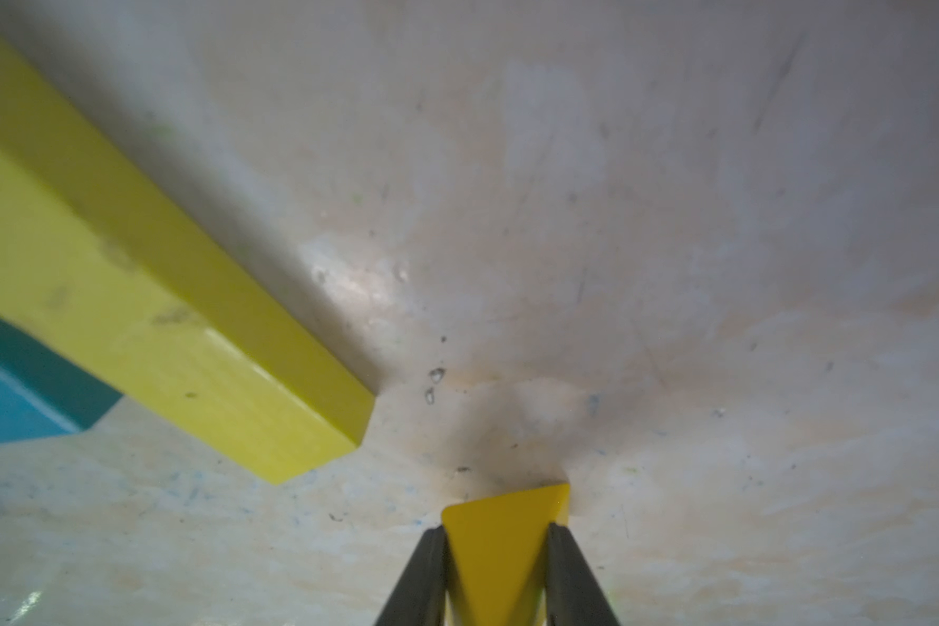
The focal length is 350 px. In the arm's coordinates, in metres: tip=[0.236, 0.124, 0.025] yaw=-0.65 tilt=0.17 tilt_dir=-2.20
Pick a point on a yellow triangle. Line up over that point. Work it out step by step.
Yellow triangle: at (497, 530)
Going straight down, the gripper lands at: (501, 498)
Gap right in the image ≈ -0.001 m
Gap up in the image ≈ 0.008 m (measured in the arm's xy plane; from this camera angle, the point appears below the landing spot)
Image right, in the arm's axes = (cos(yaw), sin(yaw)) = (cos(-0.65), sin(-0.65)) = (0.796, -0.605)
Image up, in the arm's axes = (-sin(yaw), cos(yaw)) = (0.605, 0.796)
Move = gap right * image right + gap up * image up = -0.001 * (0.796, -0.605) + 0.008 * (0.605, 0.796) = (0.004, 0.007) m
New position = tip + move = (0.236, 0.124) + (0.004, 0.007) = (0.240, 0.131) m
Length of the move = sqrt(0.004^2 + 0.007^2) = 0.008 m
Lined up before the move (within 0.02 m)? 0.008 < 0.02, so yes
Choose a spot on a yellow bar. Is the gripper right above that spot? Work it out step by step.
Yellow bar: at (121, 286)
Going straight down, the gripper lands at: (501, 498)
Gap right in the image ≈ -0.057 m
Gap up in the image ≈ 0.071 m
Image right, in the arm's axes = (cos(yaw), sin(yaw)) = (cos(-0.65), sin(-0.65)) = (0.796, -0.605)
Image up, in the arm's axes = (-sin(yaw), cos(yaw)) = (0.605, 0.796)
Move = gap right * image right + gap up * image up = -0.057 * (0.796, -0.605) + 0.071 * (0.605, 0.796) = (-0.002, 0.091) m
New position = tip + move = (0.236, 0.124) + (-0.002, 0.091) = (0.234, 0.215) m
Length of the move = sqrt((-0.002)^2 + 0.091^2) = 0.091 m
Lined up (within 0.02 m)? 0.091 >= 0.02, so no
